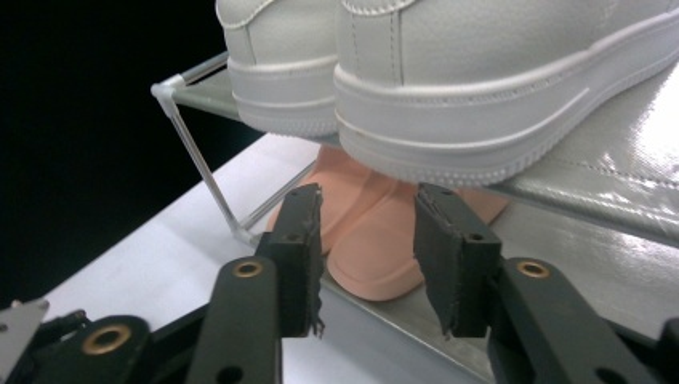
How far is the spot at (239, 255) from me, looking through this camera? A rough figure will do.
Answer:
39 centimeters
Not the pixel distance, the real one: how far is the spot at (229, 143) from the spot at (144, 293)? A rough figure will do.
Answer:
78 centimeters
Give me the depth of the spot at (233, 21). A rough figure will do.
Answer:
19 centimeters
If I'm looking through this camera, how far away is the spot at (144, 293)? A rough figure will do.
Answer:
38 centimeters
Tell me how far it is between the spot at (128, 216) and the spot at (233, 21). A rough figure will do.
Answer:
117 centimeters
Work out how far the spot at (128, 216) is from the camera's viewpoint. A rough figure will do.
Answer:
116 centimeters
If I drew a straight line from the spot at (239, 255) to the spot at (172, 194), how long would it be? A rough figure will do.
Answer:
98 centimeters
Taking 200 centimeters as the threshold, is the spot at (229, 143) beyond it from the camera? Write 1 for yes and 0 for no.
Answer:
0
